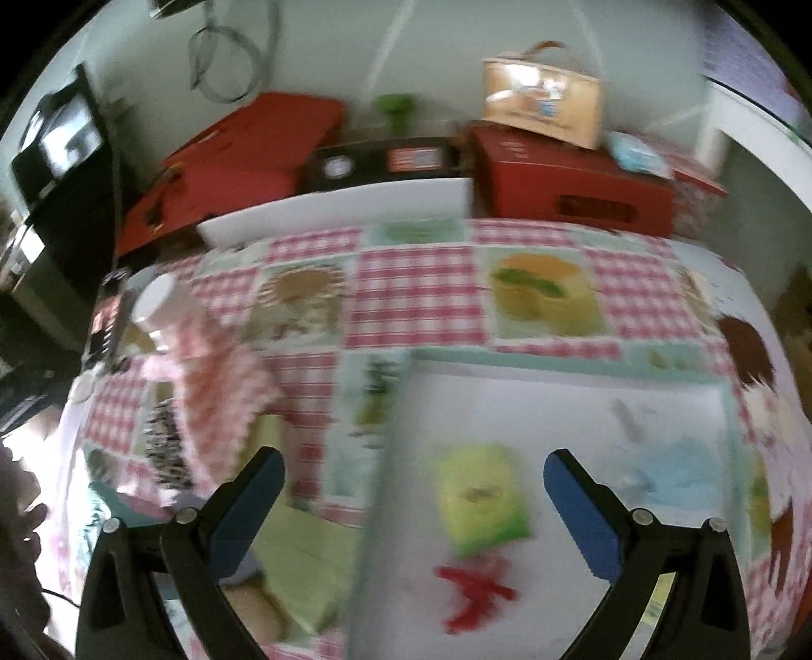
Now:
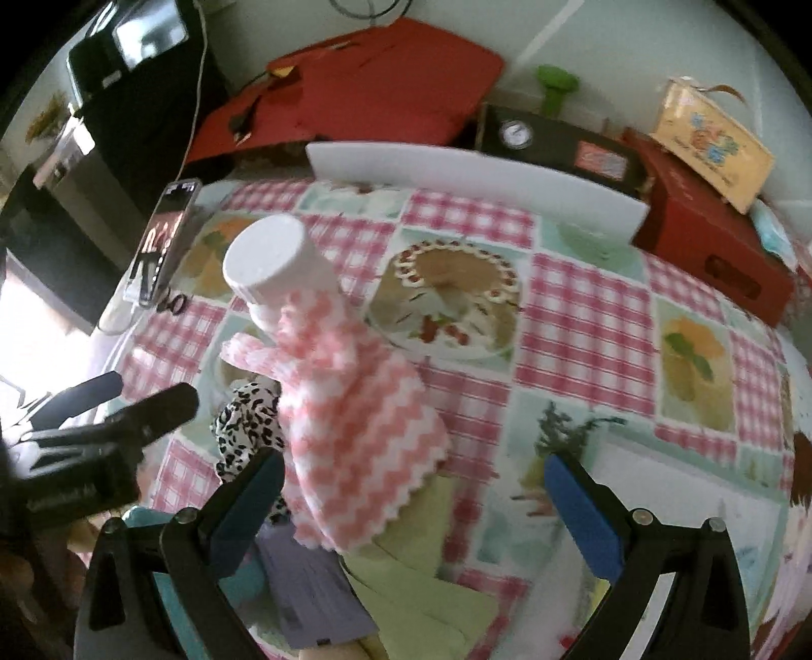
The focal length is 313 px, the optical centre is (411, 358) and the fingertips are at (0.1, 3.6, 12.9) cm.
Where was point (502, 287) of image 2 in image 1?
[333, 286]
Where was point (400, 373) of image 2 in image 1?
[241, 355]
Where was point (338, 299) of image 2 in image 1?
[199, 316]
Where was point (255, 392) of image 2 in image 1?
[171, 401]
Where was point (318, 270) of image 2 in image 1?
[187, 303]
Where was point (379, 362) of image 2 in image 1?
[230, 352]
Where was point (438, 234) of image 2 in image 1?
[288, 264]
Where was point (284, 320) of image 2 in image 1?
[169, 337]
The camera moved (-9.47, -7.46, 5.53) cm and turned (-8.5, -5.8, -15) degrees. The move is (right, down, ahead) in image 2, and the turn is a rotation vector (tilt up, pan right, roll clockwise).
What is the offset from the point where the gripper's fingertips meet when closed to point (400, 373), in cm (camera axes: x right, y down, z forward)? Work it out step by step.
Match in image 1: (241, 355)
Lens distortion: too large to triangulate
Estimated depth: about 16.9 cm
Right of the camera = (x - centre x) * depth / focal length = (400 - 411) * 16.9 / 313 = -0.6 cm
Down from the camera = (y - centre y) * depth / focal length = (373 - 358) * 16.9 / 313 = 0.8 cm
From the fingertips = (right, down, depth) - fingertips = (-0.6, 0.8, 16.9) - (0.1, 3.6, 12.9) = (-0.7, -2.8, 4.0) cm
If I closed now, would that point be between the fingertips? no
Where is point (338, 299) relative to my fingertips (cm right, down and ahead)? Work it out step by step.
Match in image 1: (199, 316)
Lens distortion: too large to triangulate
Estimated depth: about 15.6 cm
Right of the camera: about -3.8 cm
Down from the camera: about -3.0 cm
From the fingertips = (right, down, depth) - fingertips = (-3.8, -3.0, 15.6) - (0.1, 3.6, 12.9) = (-3.9, -6.6, 2.7) cm
If I closed now, would that point be between the fingertips? no
